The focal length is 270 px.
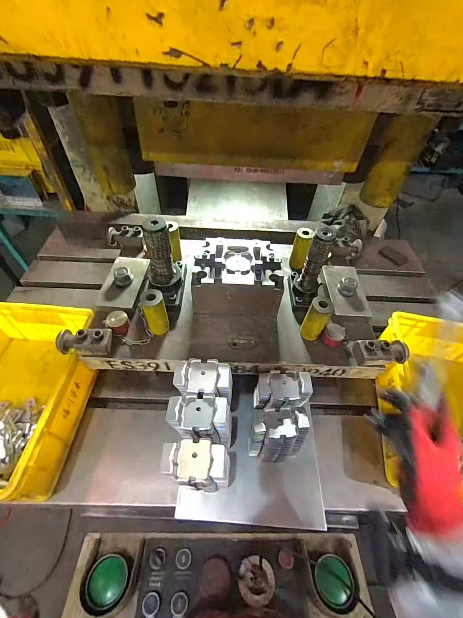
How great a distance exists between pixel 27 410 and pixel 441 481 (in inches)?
27.04

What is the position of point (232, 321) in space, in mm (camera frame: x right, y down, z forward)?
(1, 27, 578)

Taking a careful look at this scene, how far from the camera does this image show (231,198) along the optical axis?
1.234 metres

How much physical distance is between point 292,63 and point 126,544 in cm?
77.8

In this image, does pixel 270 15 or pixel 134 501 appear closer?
pixel 270 15

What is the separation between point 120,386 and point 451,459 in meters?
0.581

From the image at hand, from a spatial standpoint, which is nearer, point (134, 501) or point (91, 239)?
point (134, 501)

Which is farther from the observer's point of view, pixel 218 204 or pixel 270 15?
pixel 218 204

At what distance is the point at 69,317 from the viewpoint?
61.0cm

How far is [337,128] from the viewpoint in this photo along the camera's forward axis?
0.914 ft

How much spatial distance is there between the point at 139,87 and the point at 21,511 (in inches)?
73.39

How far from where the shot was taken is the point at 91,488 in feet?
1.598

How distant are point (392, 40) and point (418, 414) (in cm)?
32.8

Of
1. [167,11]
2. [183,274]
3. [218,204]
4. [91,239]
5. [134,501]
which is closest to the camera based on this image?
[167,11]

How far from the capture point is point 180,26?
0.096 metres

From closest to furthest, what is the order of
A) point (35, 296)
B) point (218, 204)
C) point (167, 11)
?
point (167, 11) < point (35, 296) < point (218, 204)

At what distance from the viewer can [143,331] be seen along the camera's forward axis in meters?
0.551

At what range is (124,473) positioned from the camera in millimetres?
513

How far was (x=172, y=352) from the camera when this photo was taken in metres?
0.524

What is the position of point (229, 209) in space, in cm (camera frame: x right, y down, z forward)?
(-1.0, -44.6, 121.6)

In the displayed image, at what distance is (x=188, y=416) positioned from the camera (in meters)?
0.419

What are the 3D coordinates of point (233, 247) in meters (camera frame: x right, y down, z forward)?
(0.004, -0.132, 0.582)

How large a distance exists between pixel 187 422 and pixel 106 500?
237 mm
